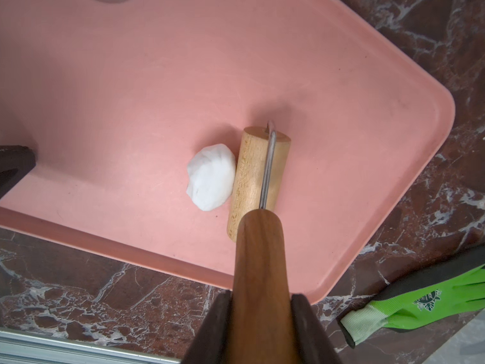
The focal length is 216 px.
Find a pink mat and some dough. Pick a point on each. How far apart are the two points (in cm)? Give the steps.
Pink mat: at (92, 85), depth ≈ 16.4 cm
Dough: at (211, 176), depth ≈ 17.5 cm
Gap across the image ≈ 11.0 cm
Depth gap = 17.5 - 16.4 = 1.1 cm
Straight-line distance = √(gap across the image² + depth gap²) = √(11.0² + 1.1²) = 11.1 cm
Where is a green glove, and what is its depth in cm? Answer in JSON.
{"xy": [441, 291], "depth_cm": 29.8}
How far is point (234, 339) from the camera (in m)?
0.07
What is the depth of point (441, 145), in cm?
22.7
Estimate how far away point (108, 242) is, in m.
0.22
